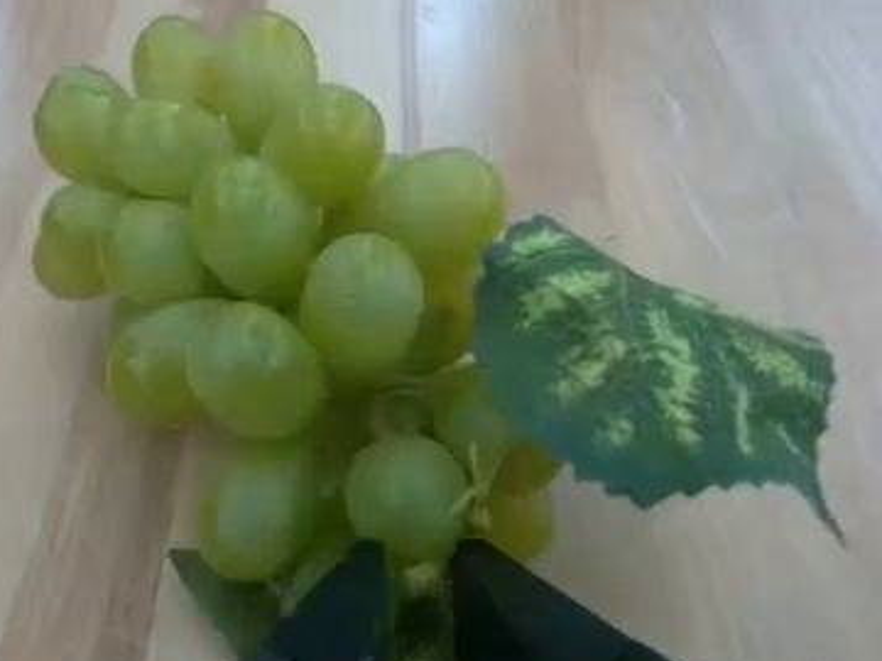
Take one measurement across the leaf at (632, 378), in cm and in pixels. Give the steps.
True size ≈ 3.9 cm
Edge pixels: (479, 310), (816, 461)
Size in the image = √((816 − 479)² + (461 − 310)²) = 369 px
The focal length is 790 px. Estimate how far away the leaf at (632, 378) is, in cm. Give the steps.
Depth = focal length × true size ÷ size in the image = 790 × 3.9 ÷ 369 = 8.3 cm
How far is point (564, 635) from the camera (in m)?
0.074
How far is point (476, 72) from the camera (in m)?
0.229
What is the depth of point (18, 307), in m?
0.168
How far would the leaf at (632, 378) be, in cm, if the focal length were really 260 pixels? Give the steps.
Depth = focal length × true size ÷ size in the image = 260 × 3.9 ÷ 369 = 2.7 cm
